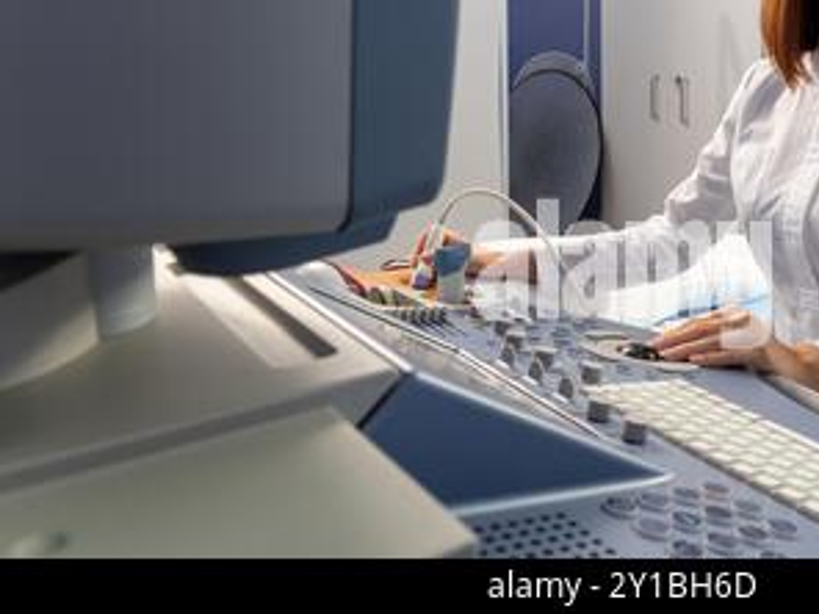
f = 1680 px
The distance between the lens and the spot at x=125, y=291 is 1.128 m.
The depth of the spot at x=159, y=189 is 0.949 m.
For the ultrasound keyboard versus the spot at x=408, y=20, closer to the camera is the spot at x=408, y=20.
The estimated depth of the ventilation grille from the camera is 1.090 m.
